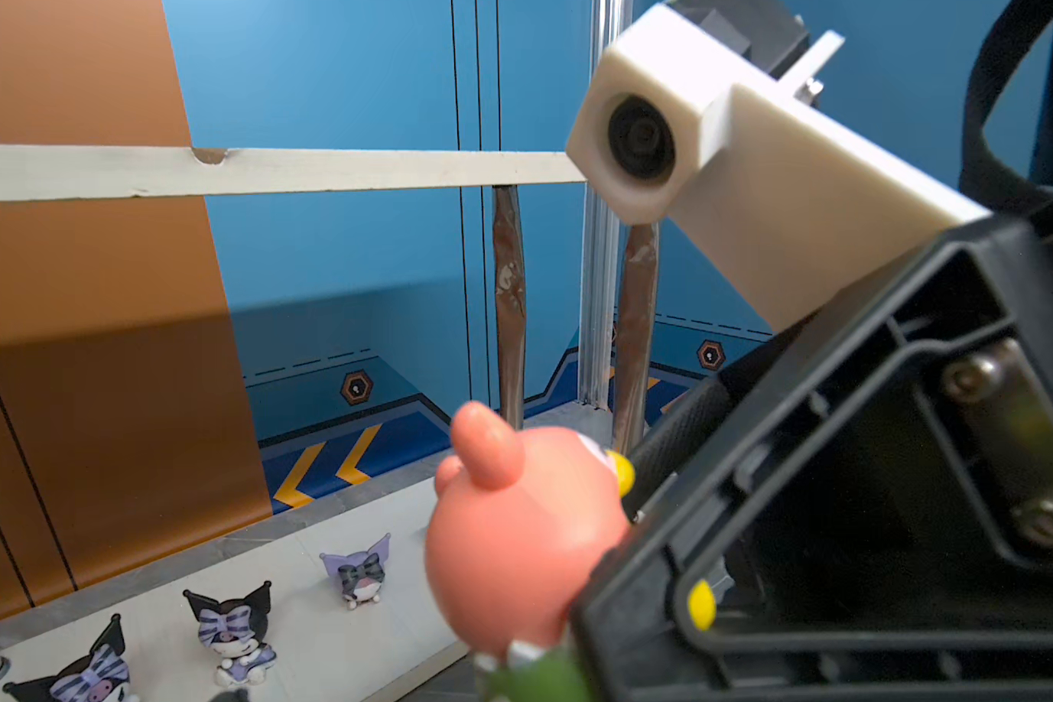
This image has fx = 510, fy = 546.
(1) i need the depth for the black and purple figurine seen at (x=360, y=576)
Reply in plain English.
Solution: Approximately 14.4 in.
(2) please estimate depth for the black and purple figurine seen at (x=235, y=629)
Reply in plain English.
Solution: 12.1 in.
